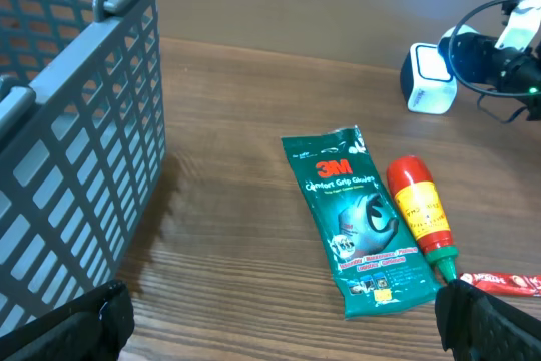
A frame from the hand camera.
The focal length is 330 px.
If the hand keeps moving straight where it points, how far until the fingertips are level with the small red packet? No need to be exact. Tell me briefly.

10 inches along the approach axis.

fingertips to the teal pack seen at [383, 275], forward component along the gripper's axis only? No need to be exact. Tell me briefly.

9 inches forward.

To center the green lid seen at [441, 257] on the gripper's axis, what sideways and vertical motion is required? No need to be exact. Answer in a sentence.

Aligning the claw with the green lid seen at [441, 257] in the gripper frame takes 8 inches right and 8 inches down.

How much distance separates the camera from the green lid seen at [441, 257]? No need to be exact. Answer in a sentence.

Its depth is about 16 inches.

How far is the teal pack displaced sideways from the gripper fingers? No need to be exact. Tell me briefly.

4 inches right to line up with the teal pack.

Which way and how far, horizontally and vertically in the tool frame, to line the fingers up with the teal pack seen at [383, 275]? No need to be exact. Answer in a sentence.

The sideways and vertical offset from the gripper's axis to the teal pack seen at [383, 275] is 4 inches right and 8 inches down.

